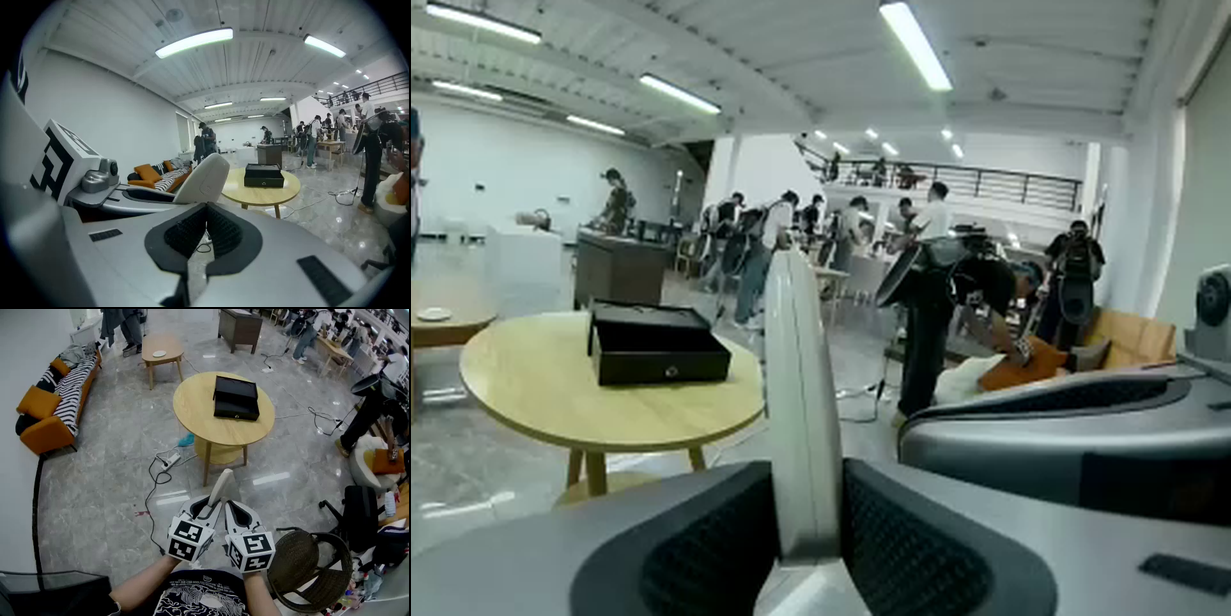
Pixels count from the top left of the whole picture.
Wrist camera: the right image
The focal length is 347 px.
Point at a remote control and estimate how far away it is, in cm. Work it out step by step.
Pixel: (802, 401)
Edge pixels: (769, 409), (837, 402)
Size in pixels = √((837 - 769)² + (409 - 402)²) = 68 px
True size ≈ 2.2 cm
Depth = focal length · true size / size in pixels = 347 · 2.2 / 68 = 11.2 cm
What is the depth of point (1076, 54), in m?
2.079
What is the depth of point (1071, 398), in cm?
10.0
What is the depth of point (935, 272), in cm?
188.6
